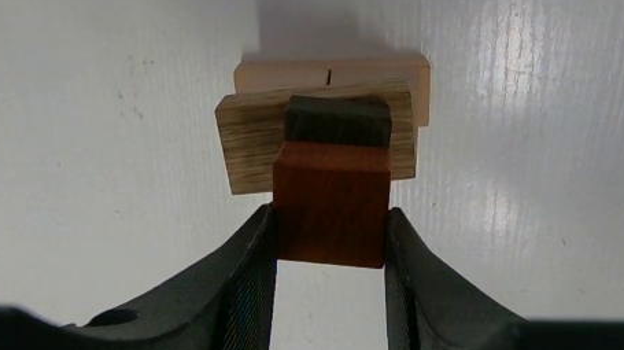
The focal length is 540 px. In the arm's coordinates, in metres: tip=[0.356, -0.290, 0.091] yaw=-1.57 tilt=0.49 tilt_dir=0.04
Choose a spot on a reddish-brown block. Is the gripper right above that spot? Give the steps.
Reddish-brown block: at (332, 196)
Where the gripper would land: (331, 215)
Gap right in the image ≈ 0.000 m
Gap up in the image ≈ 0.010 m
Image right, in the arm's axes = (cos(yaw), sin(yaw)) = (cos(-1.57), sin(-1.57)) = (0.001, -1.000)
Image up, in the arm's axes = (-sin(yaw), cos(yaw)) = (1.000, 0.001)
Move = gap right × image right + gap up × image up = 0.000 × (0.001, -1.000) + 0.010 × (1.000, 0.001) = (0.010, 0.000) m
New position = tip + move = (0.356, -0.290) + (0.010, 0.000) = (0.366, -0.290) m
Distance to move = √(0.010² + 0.000²) = 0.010 m
Lined up (within 0.02 m)? 0.010 < 0.02, so yes
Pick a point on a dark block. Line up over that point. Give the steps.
Dark block: at (344, 121)
Where the gripper would land: (331, 215)
Gap right in the image ≈ 0.003 m
Gap up in the image ≈ 0.024 m
Image right, in the arm's axes = (cos(yaw), sin(yaw)) = (cos(-1.57), sin(-1.57)) = (0.001, -1.000)
Image up, in the arm's axes = (-sin(yaw), cos(yaw)) = (1.000, 0.001)
Move = gap right × image right + gap up × image up = 0.003 × (0.001, -1.000) + 0.024 × (1.000, 0.001) = (0.024, -0.003) m
New position = tip + move = (0.356, -0.290) + (0.024, -0.003) = (0.380, -0.293) m
Distance to move = √(0.024² + (-0.003)²) = 0.024 m
Lined up before the move (within 0.02 m)? 0.024 ≥ 0.02, so no
